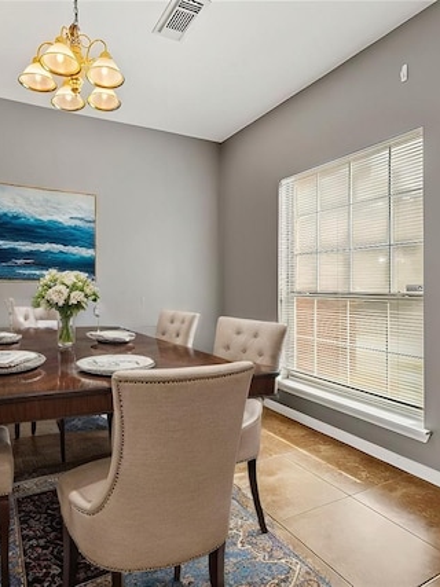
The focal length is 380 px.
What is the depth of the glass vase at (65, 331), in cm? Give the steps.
Endpoints: (66, 315), (66, 348)
Physical span: about 18.4 cm
Span in pixels = 348 - 315 = 33 px
Depth = focal length * physical span / span in pixels = 380 * 18.4 / 33 = 211.9 cm
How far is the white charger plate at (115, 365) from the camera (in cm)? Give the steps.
Endpoints: (76, 367), (154, 362)
Physical span: about 33.9 cm
Span in pixels = sqrt((154 - 76)^2 + (367 - 362)^2) = 78 px
Depth = focal length * physical span / span in pixels = 380 * 33.9 / 78 = 165.2 cm
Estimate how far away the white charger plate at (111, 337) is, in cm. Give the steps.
Endpoints: (86, 335), (135, 338)
Physical span: about 31.0 cm
Span in pixels = sqrt((135 - 86)^2 + (338 - 335)^2) = 49 px
Depth = focal length * physical span / span in pixels = 380 * 31.0 / 49 = 240.4 cm
